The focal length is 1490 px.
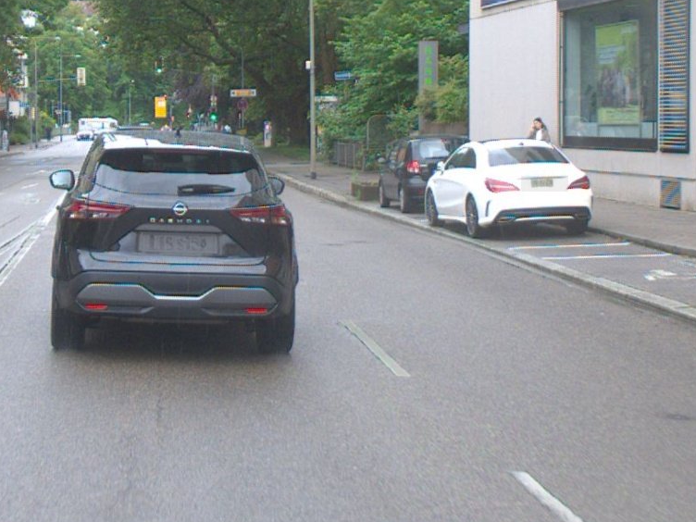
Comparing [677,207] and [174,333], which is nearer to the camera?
[174,333]

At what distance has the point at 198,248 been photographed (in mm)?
10091

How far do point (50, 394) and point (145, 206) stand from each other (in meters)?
1.37

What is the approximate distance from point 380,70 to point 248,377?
129 ft

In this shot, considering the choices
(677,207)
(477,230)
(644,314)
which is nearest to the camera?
(644,314)

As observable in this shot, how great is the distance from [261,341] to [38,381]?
5.23 ft

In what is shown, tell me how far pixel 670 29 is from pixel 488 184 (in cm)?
688

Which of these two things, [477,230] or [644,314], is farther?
[477,230]

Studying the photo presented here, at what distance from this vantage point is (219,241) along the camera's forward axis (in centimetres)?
1009

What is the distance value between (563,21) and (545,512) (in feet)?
86.1

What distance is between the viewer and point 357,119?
188ft

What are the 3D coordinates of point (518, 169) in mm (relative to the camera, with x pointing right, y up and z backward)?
(2516, 1301, -22447)

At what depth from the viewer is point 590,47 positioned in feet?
109

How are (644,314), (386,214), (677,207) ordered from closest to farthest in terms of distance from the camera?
1. (644,314)
2. (677,207)
3. (386,214)

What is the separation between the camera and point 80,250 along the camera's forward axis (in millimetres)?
9983

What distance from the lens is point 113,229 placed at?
10.0m

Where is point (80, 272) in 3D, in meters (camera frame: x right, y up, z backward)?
(-1.81, -0.08, -10.05)

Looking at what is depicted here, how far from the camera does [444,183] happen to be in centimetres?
2485

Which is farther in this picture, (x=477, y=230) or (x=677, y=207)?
(x=677, y=207)

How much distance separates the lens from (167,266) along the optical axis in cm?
1009

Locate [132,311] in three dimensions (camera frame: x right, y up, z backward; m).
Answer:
(-1.45, -0.33, -10.02)

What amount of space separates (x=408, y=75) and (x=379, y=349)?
37456 mm

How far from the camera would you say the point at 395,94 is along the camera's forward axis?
50.7 m
